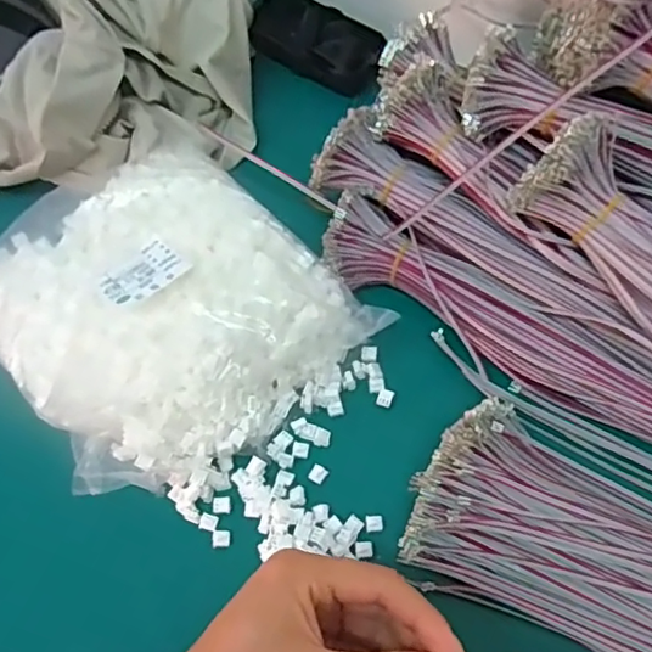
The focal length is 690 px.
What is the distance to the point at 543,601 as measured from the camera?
13.80 inches

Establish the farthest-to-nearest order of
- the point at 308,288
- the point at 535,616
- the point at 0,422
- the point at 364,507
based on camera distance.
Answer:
the point at 0,422, the point at 308,288, the point at 364,507, the point at 535,616

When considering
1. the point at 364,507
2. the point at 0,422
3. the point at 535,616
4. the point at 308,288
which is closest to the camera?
the point at 535,616

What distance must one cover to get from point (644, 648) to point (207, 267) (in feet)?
1.054

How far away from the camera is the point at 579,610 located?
346 millimetres

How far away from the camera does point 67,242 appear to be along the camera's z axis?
17.66 inches

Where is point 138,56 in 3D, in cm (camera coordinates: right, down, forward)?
(-12.5, -17.6, 49.9)

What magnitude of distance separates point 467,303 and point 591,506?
0.139 metres

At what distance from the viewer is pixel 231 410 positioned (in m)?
0.390

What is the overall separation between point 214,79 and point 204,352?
0.217m

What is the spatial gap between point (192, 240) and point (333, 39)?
0.228 meters

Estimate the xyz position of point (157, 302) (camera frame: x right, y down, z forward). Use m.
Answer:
(-0.096, -0.012, 0.402)

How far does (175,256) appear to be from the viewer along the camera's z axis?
0.419 metres

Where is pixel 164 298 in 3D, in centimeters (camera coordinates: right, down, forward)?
(-9.2, -1.4, 40.4)

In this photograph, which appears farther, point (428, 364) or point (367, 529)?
point (428, 364)

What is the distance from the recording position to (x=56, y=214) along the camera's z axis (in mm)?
453

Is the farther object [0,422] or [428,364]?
[0,422]

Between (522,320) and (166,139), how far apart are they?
27.3 cm

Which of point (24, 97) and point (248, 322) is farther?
point (24, 97)

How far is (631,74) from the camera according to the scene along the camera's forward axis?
393 millimetres

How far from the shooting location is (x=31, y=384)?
412mm

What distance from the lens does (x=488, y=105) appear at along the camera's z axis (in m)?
0.410

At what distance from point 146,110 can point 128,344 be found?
0.644 ft
